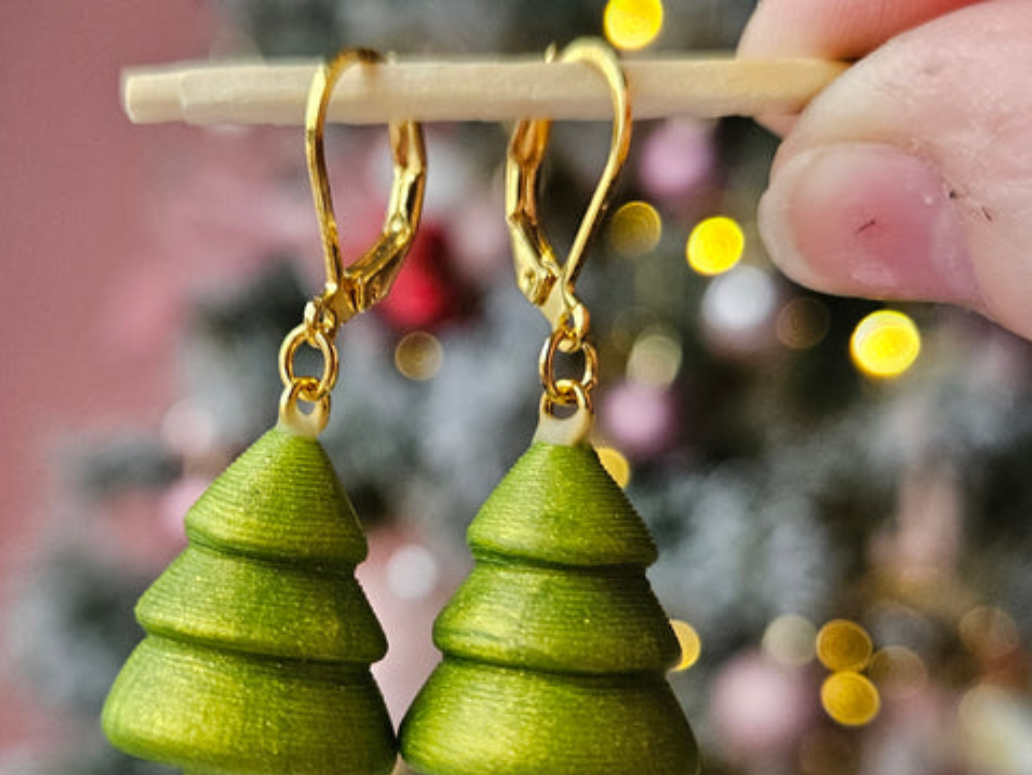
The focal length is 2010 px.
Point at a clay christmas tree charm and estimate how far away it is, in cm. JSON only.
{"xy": [262, 642], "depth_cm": 10.8}
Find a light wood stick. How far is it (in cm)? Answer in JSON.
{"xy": [473, 89], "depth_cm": 10.9}
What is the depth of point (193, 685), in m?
0.11
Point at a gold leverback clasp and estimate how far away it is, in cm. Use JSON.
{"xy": [523, 201], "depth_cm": 12.0}
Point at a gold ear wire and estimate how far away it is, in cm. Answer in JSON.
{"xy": [370, 264], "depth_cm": 11.9}
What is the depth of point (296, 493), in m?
0.11
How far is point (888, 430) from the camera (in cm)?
14.9
